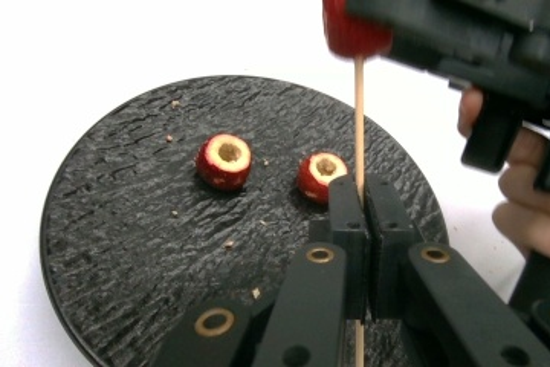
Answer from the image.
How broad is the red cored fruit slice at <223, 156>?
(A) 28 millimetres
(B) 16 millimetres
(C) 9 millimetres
A
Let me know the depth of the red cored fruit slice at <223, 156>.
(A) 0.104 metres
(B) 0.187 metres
B
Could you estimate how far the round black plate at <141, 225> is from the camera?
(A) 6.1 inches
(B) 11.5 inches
A
